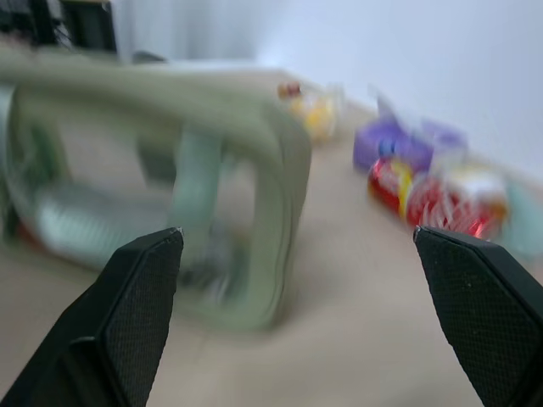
From where the picture was taken, the surface at (36, 170) is about 0.217 m away.
The distance from the camera to the surface at (210, 175) is 0.176 m.
Measured from the camera, the surface at (141, 363) is 0.069 m away.
